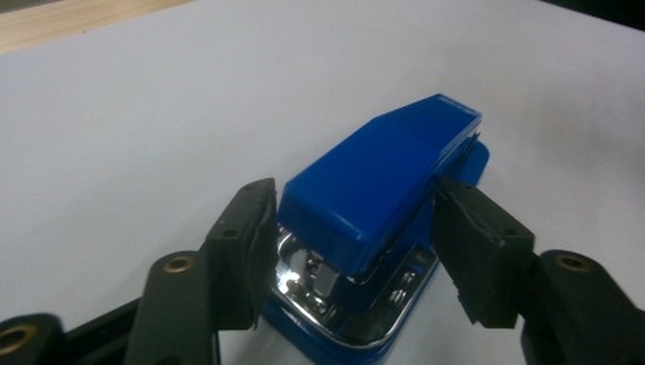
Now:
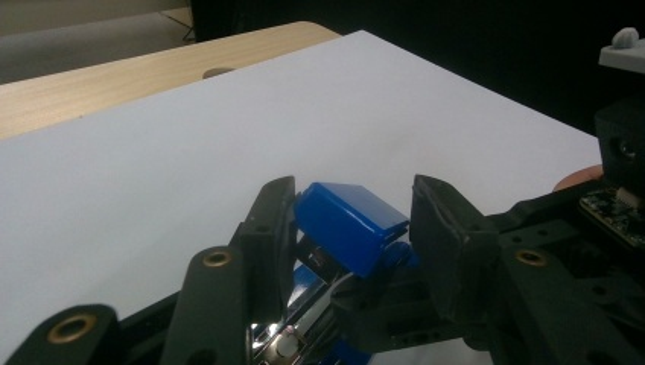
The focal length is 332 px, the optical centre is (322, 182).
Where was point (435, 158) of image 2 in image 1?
[480, 62]
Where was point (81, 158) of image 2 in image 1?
[90, 71]
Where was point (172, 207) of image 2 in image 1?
[198, 114]
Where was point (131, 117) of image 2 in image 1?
[139, 33]
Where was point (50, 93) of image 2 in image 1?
[48, 22]
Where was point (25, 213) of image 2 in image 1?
[36, 124]
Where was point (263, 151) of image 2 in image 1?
[290, 59]
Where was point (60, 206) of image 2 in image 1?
[73, 115]
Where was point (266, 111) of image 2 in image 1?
[287, 23]
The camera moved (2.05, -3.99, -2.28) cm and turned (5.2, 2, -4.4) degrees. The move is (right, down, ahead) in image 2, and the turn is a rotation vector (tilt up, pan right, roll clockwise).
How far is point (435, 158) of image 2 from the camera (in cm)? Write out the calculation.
In image 1: (480, 62)
Lens distortion: small
Corrected for the turn = (480, 62) rotated by (-5.2, -2, 4.4) degrees = (469, 108)
Shift in y = 108 − 158 = -50 px
Pixels from centre = 108 − 182 = -74 px
Depth = (focal length × move down − pixels from centre × move ahead) / shift = (332 × (-3.99) − (-74) × (-2.28)) / (-50) = (-1324.68 − 168.72) / (-50) = -1493.4 / (-50) = 29.9 cm
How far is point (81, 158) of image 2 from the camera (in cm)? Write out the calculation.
In image 1: (90, 71)
Lens distortion: small
Corrected for the turn = (90, 71) rotated by (-5.2, -2, 4.4) degrees = (87, 84)
Shift in y = 84 − 158 = -74 px
Pixels from centre = 84 − 182 = -98 px
Depth = (focal length × move down − pixels from centre × move ahead) / shift = (332 × (-3.99) − (-98) × (-2.28)) / (-74) = (-1324.68 − 223.44) / (-74) = -1548.12 / (-74) = 20.9 cm
